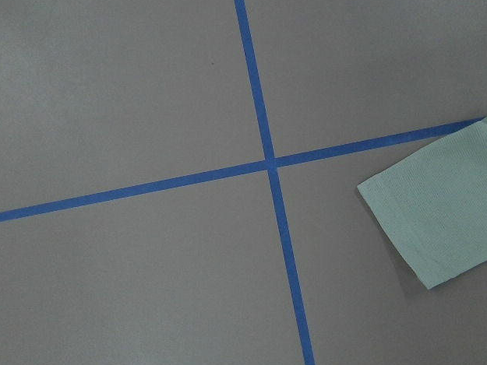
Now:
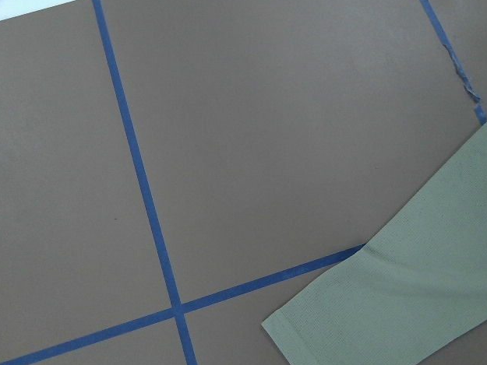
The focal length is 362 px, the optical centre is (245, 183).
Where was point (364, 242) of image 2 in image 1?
[484, 115]
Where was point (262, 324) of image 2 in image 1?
[358, 186]
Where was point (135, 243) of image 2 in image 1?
[232, 91]
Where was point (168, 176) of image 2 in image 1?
[271, 21]
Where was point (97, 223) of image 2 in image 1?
[194, 67]
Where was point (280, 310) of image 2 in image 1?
[379, 175]
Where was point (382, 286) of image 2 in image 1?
out of view
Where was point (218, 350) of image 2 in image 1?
[309, 206]
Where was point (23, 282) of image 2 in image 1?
[119, 119]
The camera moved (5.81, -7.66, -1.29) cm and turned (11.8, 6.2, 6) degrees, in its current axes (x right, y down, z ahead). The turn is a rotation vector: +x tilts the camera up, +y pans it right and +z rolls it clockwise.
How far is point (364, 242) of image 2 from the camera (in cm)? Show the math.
Same point in image 1: (484, 115)
Lens distortion: small
Without the rotation = (484, 115) rotated by (-11.8, -6.2, -6) degrees = (423, 171)
Parallax in y = 171 - 242 = -71 px
Pixels from centre = 171 - 183 = -12 px
Depth = (focal length * move down - pixels from centre * move ahead) / parallax = (362 * (-7.66) - (-12) * (-1.29)) / (-71) = (-2772.92 - 15.48) / (-71) = -2788.4 / (-71) = 39.3 cm
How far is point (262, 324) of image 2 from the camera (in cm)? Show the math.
Same point in image 1: (358, 186)
Lens distortion: small
Without the rotation = (358, 186) rotated by (-11.8, -6.2, -6) degrees = (322, 251)
Parallax in y = 251 - 324 = -73 px
Pixels from centre = 251 - 183 = 68 px
Depth = (focal length * move down - pixels from centre * move ahead) / parallax = (362 * (-7.66) - 68 * (-1.29)) / (-73) = (-2772.92 - (-87.72)) / (-73) = -2685.2 / (-73) = 36.8 cm
